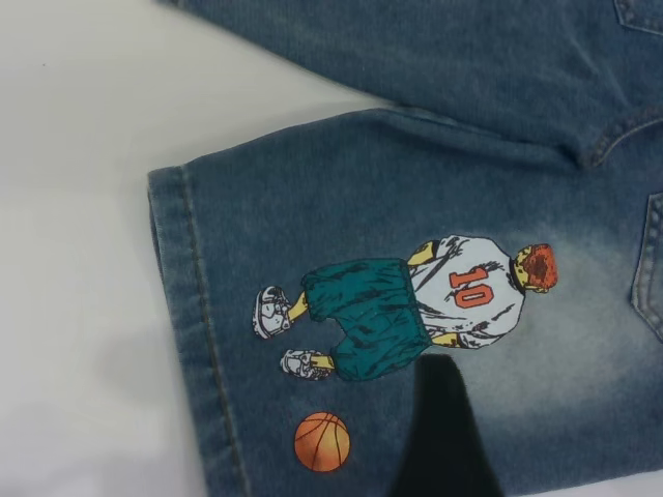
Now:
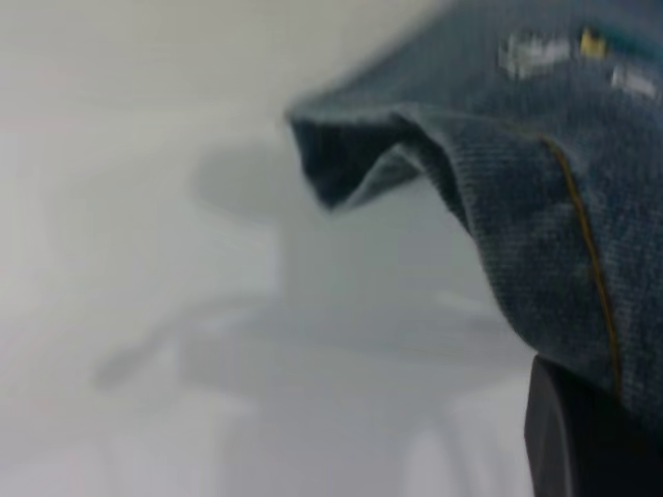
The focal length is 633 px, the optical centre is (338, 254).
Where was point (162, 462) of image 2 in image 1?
out of view
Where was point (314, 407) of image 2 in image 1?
out of view
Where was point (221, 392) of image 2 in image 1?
out of view
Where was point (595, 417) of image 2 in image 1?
on the gripper
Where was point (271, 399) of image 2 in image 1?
out of view
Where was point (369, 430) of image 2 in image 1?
out of view
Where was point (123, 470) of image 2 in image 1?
out of view
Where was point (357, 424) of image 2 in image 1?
out of view
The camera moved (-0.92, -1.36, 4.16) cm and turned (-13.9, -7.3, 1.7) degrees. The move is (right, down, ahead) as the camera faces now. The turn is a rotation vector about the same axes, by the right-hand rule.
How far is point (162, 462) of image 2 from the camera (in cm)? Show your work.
In image 1: out of view, so can't triangulate
Estimated depth ≈ 24.7 cm
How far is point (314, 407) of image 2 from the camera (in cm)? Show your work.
In image 1: out of view, so can't triangulate
Estimated depth ≈ 24.6 cm
